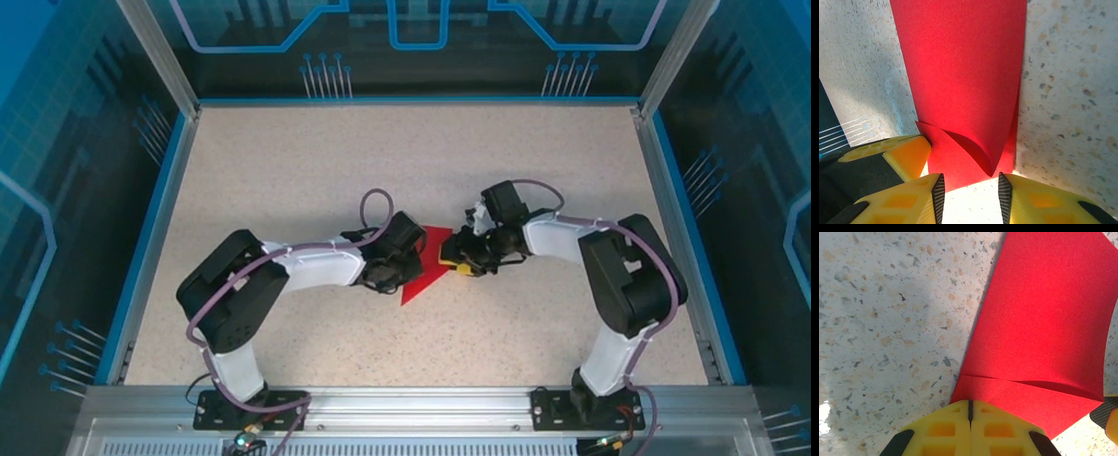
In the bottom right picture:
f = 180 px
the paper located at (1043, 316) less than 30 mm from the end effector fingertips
No
